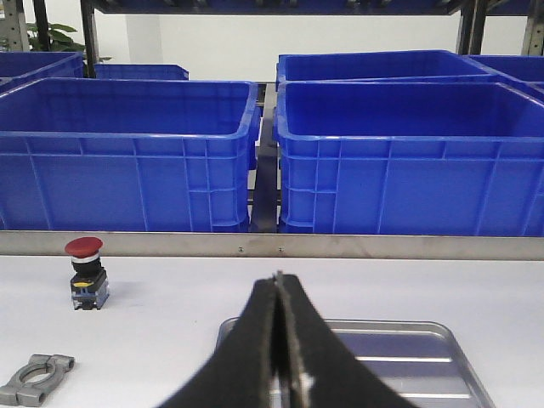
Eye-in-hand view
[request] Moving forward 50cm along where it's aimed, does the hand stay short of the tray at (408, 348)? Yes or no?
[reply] No
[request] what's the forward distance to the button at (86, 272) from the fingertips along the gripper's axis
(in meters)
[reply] 0.306m
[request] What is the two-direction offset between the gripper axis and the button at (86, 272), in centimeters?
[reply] Left by 20.8cm; down by 17.3cm
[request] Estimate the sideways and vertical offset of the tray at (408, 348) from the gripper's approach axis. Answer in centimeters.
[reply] Right by 13.0cm; down by 21.3cm
